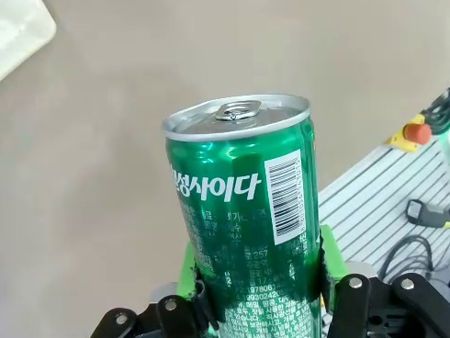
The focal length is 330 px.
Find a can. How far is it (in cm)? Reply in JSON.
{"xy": [241, 151], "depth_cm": 9.5}
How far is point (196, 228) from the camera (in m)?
0.109
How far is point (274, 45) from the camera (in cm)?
37.2
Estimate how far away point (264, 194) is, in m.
0.100
